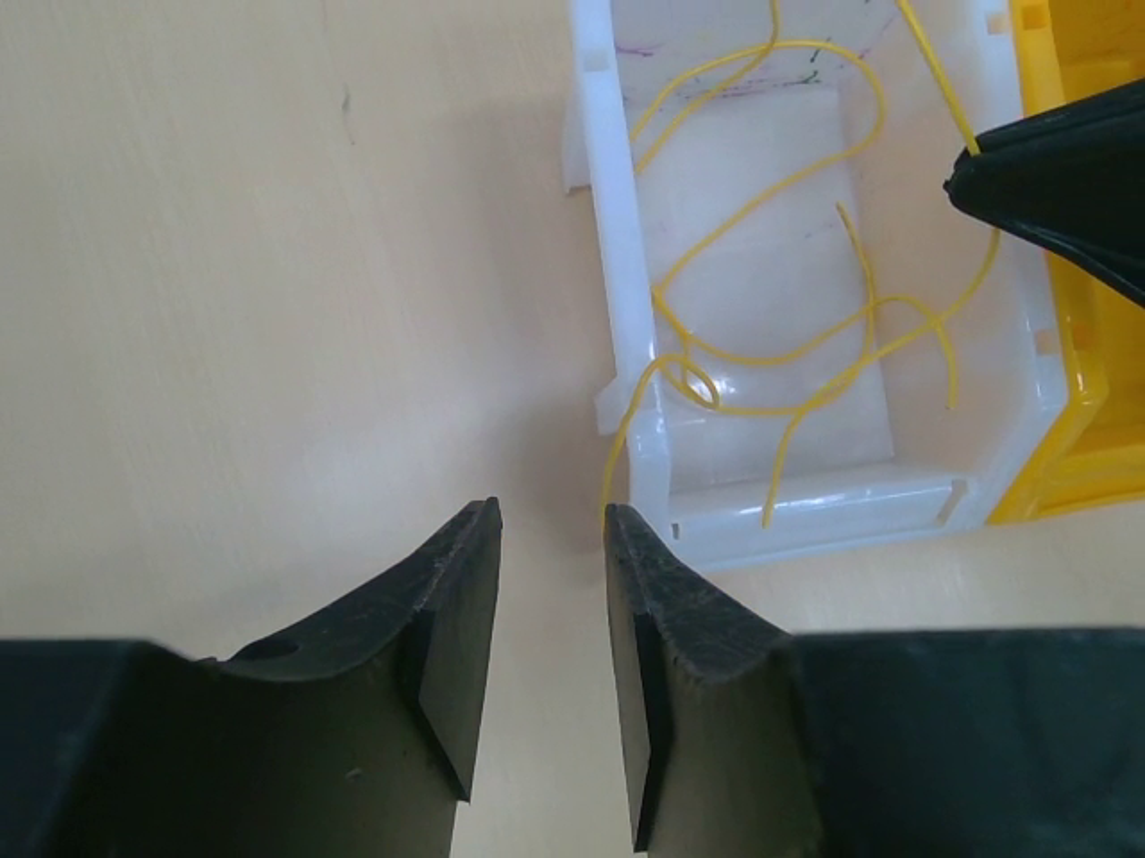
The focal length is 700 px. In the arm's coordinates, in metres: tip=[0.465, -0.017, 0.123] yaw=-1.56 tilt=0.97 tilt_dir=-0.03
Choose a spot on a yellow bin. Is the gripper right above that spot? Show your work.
Yellow bin: at (1079, 45)
Where the gripper would land: (544, 508)
Error right in the image ≈ 0.208 m
Error up in the image ≈ 0.179 m
Image right, in the arm's axes = (cos(yaw), sin(yaw)) = (cos(-1.56), sin(-1.56)) = (0.011, -1.000)
Image up, in the arm's axes = (-sin(yaw), cos(yaw)) = (1.000, 0.011)
Move = error right · image right + error up · image up = 0.208 · (0.011, -1.000) + 0.179 · (1.000, 0.011) = (0.181, -0.206) m
Goal = tip + move = (0.465, -0.017) + (0.181, -0.206) = (0.646, -0.223) m
Length of the move = √(0.181² + (-0.206)²) = 0.274 m
Lined up (within 0.02 m)? 0.274 ≥ 0.02, so no
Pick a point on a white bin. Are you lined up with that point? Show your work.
White bin: at (884, 472)
Where the gripper would land: (544, 508)
Error right in the image ≈ 0.116 m
Error up in the image ≈ 0.012 m
Image right, in the arm's axes = (cos(yaw), sin(yaw)) = (cos(-1.56), sin(-1.56)) = (0.011, -1.000)
Image up, in the arm's axes = (-sin(yaw), cos(yaw)) = (1.000, 0.011)
Move = error right · image right + error up · image up = 0.116 · (0.011, -1.000) + 0.012 · (1.000, 0.011) = (0.013, -0.116) m
Goal = tip + move = (0.465, -0.017) + (0.013, -0.116) = (0.478, -0.133) m
Length of the move = √(0.013² + (-0.116)²) = 0.117 m
Lined up (within 0.02 m)? 0.117 ≥ 0.02, so no
